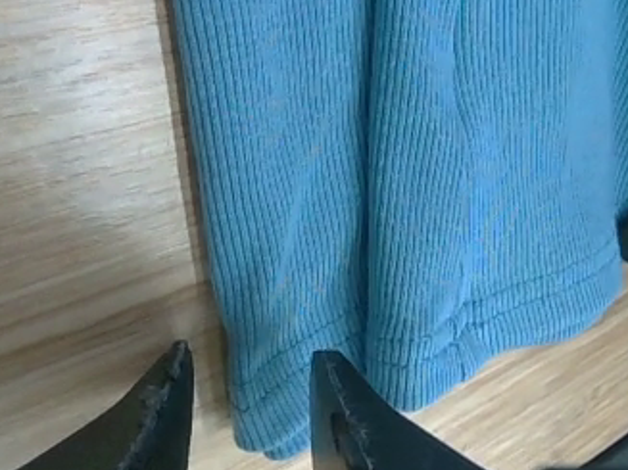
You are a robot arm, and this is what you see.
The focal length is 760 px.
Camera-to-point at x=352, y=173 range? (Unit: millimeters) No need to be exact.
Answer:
about 158 mm
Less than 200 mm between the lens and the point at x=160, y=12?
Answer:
yes
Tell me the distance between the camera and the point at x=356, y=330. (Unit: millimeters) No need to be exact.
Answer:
about 169 mm
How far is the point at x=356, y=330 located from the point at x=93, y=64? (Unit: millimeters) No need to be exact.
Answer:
about 82 mm
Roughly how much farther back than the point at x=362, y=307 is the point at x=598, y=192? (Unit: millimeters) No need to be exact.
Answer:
about 38 mm
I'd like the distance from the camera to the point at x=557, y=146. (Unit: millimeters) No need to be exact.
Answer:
about 191 mm
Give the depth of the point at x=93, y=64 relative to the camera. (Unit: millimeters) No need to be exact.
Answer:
about 122 mm
